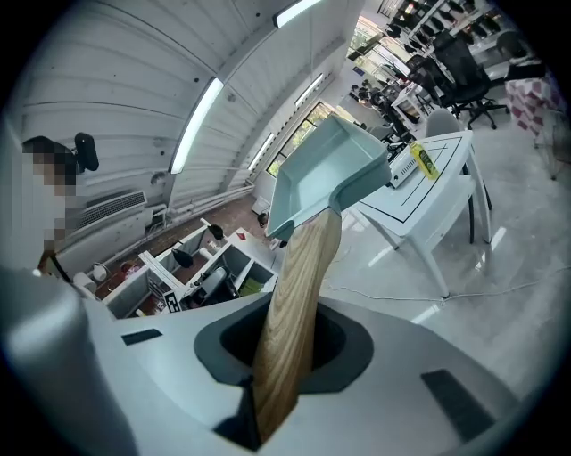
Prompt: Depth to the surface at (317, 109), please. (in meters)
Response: Roughly 4.00 m from the viewpoint.

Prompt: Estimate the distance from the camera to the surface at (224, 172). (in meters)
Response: 3.29 m.

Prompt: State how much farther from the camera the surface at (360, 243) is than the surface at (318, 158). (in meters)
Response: It's 1.55 m deeper.

